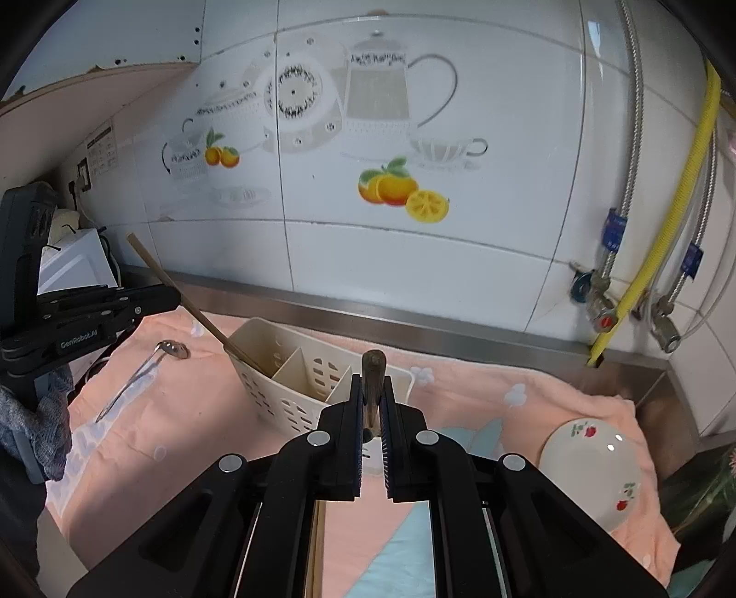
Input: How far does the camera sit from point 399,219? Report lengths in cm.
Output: 30.0 centimetres
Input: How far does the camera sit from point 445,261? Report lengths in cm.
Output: 31.5 centimetres
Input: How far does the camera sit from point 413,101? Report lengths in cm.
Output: 21.7 centimetres
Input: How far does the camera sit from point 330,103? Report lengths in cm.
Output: 23.6 centimetres
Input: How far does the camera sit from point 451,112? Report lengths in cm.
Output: 21.4 centimetres
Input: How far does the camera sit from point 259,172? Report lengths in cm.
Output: 30.4 centimetres
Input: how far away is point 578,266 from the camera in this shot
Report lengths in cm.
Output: 25.8 centimetres
